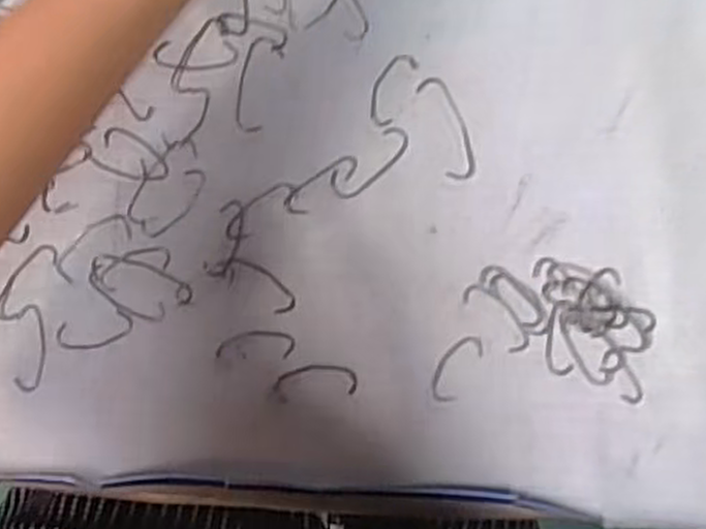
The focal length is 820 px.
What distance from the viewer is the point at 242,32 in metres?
0.390

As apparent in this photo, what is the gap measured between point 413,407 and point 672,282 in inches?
5.12

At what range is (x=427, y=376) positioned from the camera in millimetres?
384

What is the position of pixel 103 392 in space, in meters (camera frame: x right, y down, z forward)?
(-0.116, 0.059, 0.370)

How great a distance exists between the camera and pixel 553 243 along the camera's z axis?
39.4cm

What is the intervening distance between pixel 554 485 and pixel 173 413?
6.82 inches

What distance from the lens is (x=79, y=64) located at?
0.860 feet

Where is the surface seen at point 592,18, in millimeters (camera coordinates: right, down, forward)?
(110, -117, 405)

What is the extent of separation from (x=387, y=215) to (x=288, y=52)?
91mm

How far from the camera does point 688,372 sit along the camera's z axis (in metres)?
0.394

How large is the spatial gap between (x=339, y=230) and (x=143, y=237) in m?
0.092

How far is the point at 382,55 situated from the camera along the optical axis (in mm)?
395

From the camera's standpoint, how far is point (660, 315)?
39.6 cm

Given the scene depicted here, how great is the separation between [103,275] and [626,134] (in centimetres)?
25.2

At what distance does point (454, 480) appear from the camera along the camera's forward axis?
1.249 ft

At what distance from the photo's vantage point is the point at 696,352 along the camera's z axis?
1.297 feet

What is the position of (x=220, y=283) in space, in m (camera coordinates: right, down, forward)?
(-0.063, 0.009, 0.380)
